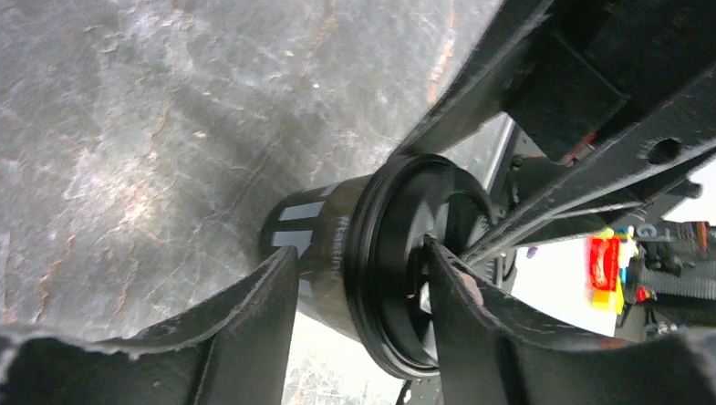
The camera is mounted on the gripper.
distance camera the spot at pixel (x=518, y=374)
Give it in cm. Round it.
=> 6 centimetres
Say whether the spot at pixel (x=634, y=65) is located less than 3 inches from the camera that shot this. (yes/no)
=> no
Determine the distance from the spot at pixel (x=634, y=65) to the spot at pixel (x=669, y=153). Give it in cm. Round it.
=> 4 centimetres
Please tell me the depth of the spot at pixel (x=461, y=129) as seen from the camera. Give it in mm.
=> 180 millimetres
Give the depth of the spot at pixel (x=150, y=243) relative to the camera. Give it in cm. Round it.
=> 17 centimetres
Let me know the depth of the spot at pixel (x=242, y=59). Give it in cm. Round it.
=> 20 centimetres
